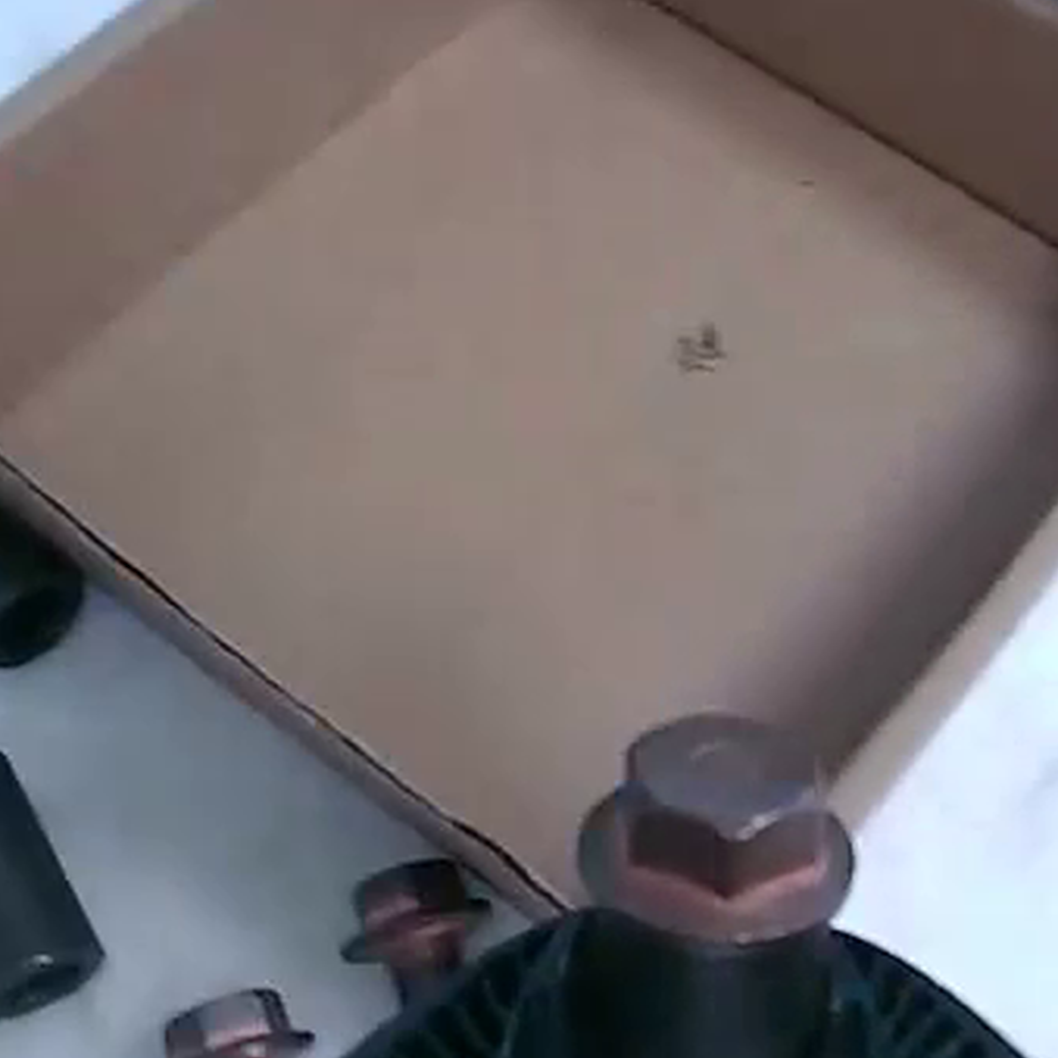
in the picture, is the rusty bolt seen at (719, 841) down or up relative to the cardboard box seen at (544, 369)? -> Down
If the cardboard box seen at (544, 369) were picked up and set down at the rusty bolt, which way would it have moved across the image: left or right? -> Right
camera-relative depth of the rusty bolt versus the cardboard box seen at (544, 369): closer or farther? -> Closer
